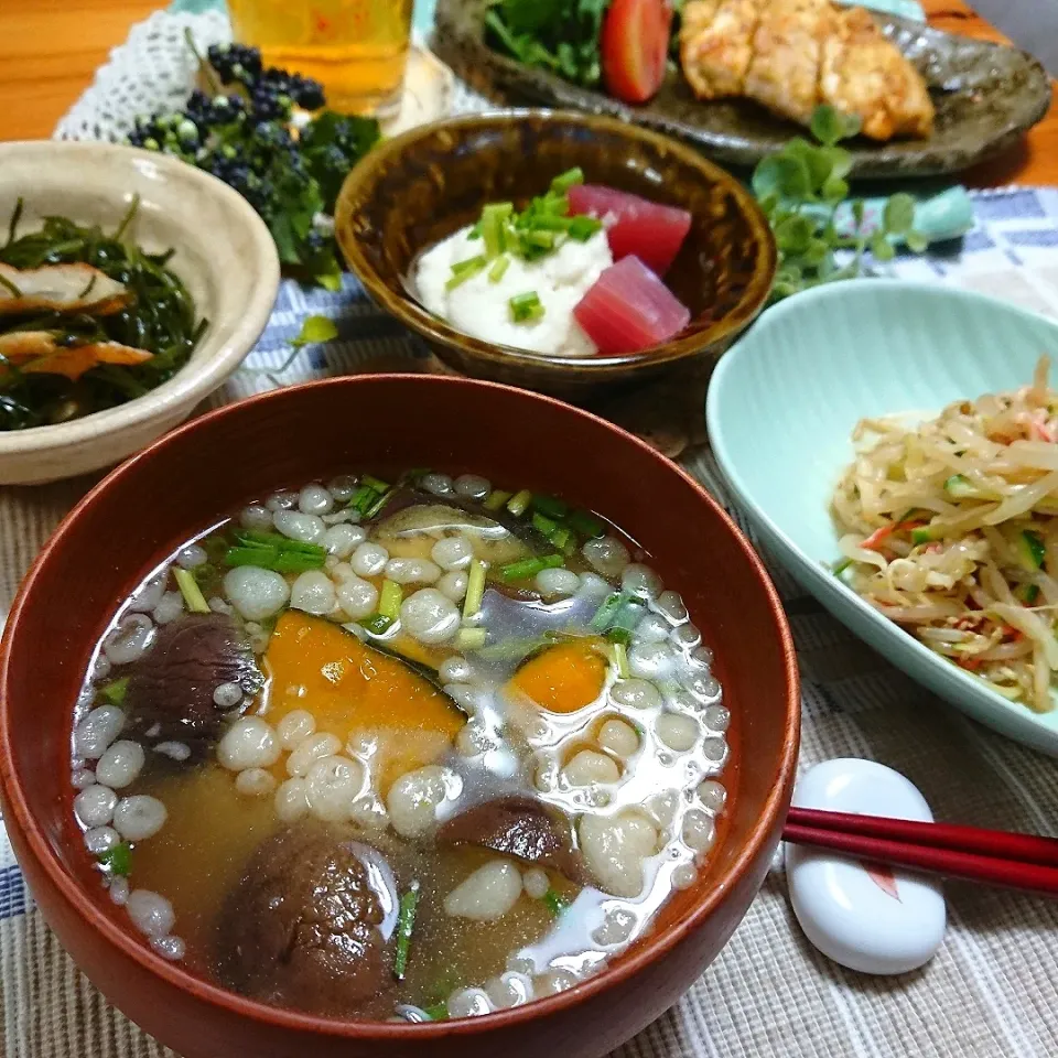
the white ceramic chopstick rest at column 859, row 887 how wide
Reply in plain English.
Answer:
Measured across, the white ceramic chopstick rest at column 859, row 887 comes to 3.0 centimetres.
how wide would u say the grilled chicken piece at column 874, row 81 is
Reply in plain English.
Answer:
Side to side, the width of the grilled chicken piece at column 874, row 81 is about 2.8 centimetres.
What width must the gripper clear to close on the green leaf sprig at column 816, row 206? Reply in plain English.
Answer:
To grasp the green leaf sprig at column 816, row 206, the gripper must open about 5.0 centimetres.
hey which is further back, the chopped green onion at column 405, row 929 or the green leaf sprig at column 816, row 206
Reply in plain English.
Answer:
Measured from the camera, the farther of the chopped green onion at column 405, row 929 and the green leaf sprig at column 816, row 206 is the green leaf sprig.
